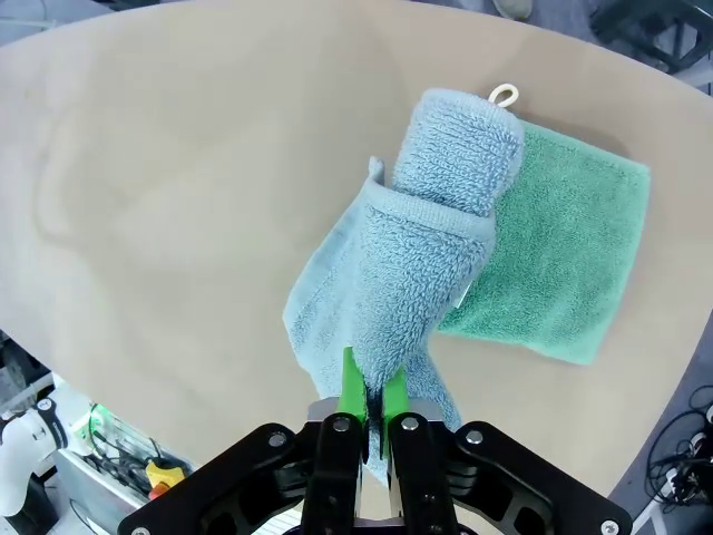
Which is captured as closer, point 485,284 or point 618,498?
point 485,284

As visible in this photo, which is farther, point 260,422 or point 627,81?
point 260,422

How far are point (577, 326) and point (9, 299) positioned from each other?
3.038 feet

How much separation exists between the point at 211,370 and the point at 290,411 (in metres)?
0.109

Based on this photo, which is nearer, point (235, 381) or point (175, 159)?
point (175, 159)

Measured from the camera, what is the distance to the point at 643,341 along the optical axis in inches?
12.07

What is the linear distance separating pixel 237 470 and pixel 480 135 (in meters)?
0.121

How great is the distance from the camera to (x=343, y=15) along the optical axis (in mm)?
304

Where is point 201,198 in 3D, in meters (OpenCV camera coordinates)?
(-0.163, -0.082, 0.392)

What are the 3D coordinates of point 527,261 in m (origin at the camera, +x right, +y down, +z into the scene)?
(0.130, -0.012, 0.291)

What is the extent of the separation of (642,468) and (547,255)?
5.215 feet

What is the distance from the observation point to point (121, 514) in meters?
0.834

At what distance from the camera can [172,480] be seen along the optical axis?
0.698 m

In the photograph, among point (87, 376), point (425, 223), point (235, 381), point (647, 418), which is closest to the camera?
point (425, 223)

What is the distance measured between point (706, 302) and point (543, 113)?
23.8cm

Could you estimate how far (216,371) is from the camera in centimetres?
45.1

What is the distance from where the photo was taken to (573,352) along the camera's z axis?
30.4 centimetres

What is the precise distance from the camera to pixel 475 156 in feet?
0.397

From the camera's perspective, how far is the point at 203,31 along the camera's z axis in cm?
34.1

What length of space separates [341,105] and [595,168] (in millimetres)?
216

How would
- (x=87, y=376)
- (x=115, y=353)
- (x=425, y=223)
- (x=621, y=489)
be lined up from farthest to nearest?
(x=621, y=489), (x=87, y=376), (x=115, y=353), (x=425, y=223)

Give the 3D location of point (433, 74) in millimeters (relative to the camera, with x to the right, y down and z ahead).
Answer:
(62, -168, 300)

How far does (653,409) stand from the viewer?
0.318 metres
